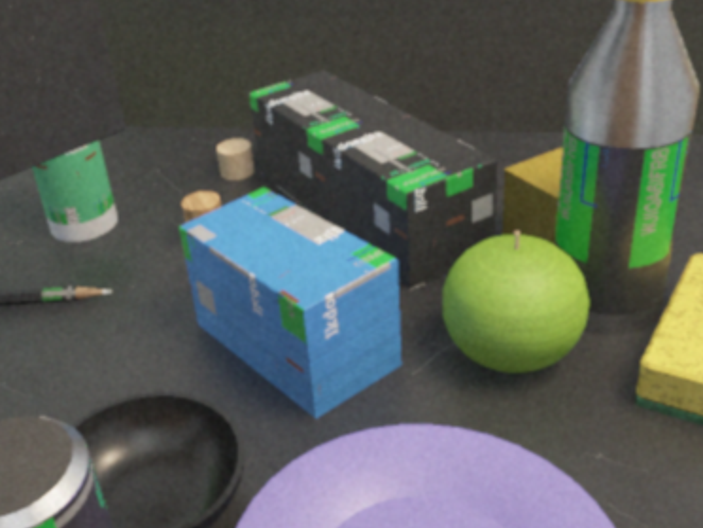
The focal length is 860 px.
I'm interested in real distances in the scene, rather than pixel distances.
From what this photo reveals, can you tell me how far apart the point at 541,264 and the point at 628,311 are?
0.263ft

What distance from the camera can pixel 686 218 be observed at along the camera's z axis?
24.40 inches

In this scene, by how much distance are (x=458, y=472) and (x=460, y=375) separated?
83mm

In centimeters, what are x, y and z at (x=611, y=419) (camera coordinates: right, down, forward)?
(13.4, 8.1, 46.1)

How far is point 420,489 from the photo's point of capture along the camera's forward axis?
16.52 inches

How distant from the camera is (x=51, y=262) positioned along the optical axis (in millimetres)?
625

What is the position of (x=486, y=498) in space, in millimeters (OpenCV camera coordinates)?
(63, 111, 411)

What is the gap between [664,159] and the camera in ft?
1.502

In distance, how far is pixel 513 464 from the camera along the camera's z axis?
420mm

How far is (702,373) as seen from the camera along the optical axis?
443 millimetres

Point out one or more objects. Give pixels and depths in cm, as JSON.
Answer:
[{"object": "box", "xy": [377, 173], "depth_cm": 55.2}, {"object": "bowl", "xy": [163, 468], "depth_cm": 44.0}, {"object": "pencil", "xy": [23, 296], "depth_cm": 57.5}]

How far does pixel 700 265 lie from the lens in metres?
0.520

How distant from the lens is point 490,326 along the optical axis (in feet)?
1.499
